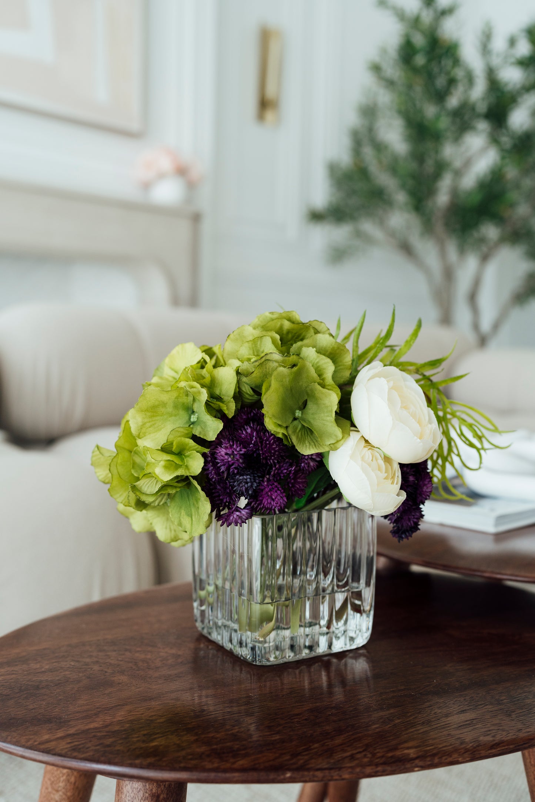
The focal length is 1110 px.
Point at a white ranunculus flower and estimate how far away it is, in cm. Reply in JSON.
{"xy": [394, 413], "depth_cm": 71.8}
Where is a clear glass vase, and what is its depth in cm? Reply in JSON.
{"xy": [286, 584], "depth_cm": 76.6}
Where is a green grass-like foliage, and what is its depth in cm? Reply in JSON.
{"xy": [440, 404], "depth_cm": 82.2}
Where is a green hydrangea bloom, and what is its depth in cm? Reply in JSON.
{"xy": [200, 406], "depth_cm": 73.4}
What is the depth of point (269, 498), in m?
0.728
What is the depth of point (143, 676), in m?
0.755
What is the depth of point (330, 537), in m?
0.784
